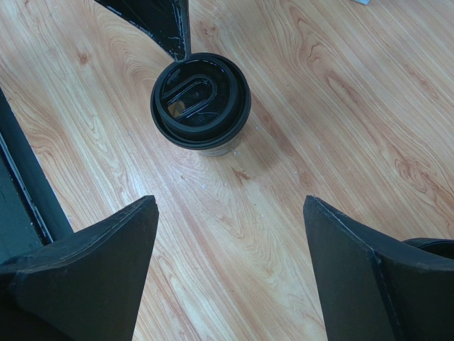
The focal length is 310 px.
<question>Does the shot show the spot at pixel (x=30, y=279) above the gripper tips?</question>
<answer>No.</answer>
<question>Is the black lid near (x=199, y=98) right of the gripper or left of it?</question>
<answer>Left.</answer>
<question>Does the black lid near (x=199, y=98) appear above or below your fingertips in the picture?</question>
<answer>The black lid near (x=199, y=98) appears above the fingertips in the picture.</answer>
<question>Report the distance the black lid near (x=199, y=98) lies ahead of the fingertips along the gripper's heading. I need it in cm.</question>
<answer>13.0cm from the fingertips.</answer>
